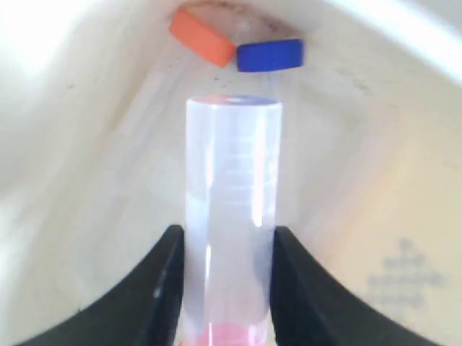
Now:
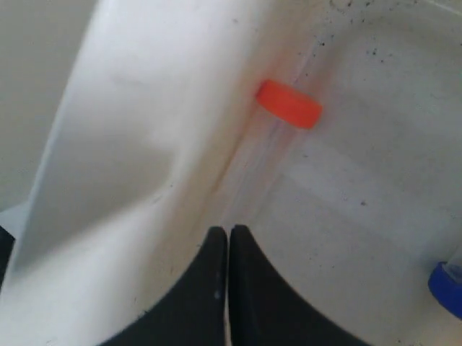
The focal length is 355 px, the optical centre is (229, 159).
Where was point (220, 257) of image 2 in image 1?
on the gripper
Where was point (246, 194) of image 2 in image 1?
[108, 210]
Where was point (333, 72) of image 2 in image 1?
[181, 95]
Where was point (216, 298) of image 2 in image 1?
on the gripper
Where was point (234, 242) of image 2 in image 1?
on the gripper
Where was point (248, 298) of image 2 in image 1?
on the gripper
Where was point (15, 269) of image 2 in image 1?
out of view
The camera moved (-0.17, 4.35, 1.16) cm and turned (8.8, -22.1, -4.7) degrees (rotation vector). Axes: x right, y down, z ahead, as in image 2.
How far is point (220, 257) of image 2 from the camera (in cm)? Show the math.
Same point in image 1: it moves with the camera, so can't triangulate
Estimated depth: about 9.3 cm
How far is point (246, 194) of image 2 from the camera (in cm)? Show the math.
Same point in image 1: (108, 210)
Lens distortion: small
Corrected for the turn = (108, 210) rotated by (-8.8, 22.1, 4.7) degrees = (242, 259)
Shift in y = 259 - 194 = 65 px
Pixels from centre = 259 - 159 = 100 px
Depth = (focal length * move down - pixels from centre * move ahead) / shift = (355 * 4.35 - 100 * 1.16) / 65 = (1544.25 - 116) / 65 = 1428.25 / 65 = 22.0 cm
